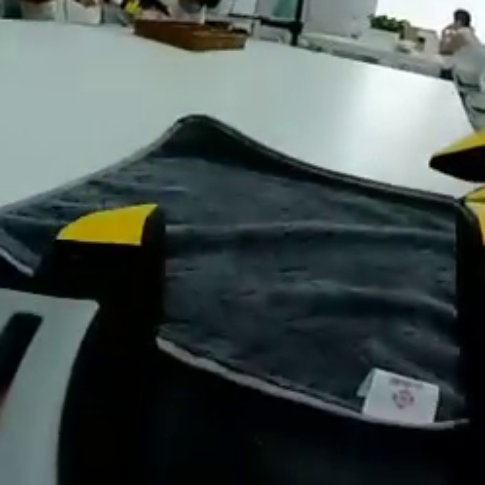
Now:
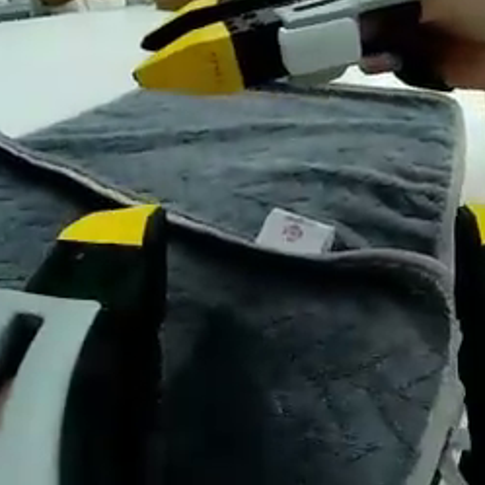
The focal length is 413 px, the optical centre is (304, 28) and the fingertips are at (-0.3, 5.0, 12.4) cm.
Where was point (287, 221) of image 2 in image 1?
[394, 384]
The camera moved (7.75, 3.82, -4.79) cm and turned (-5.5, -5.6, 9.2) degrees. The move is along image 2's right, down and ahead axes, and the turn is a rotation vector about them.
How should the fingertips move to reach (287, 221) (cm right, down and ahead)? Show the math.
Match in image 1: (394, 384)
Lens distortion: too large to triangulate
Depth ≈ 17.4 cm
Right of the camera ≈ -0.8 cm
Down from the camera ≈ 8.8 cm
Offset = (right, down, depth) − fingertips = (-0.8, 8.8, 17.4) − (-0.3, 5.0, 12.4) = (-0.5, 3.8, 5.0) cm
Is that point where the fingertips would close? no
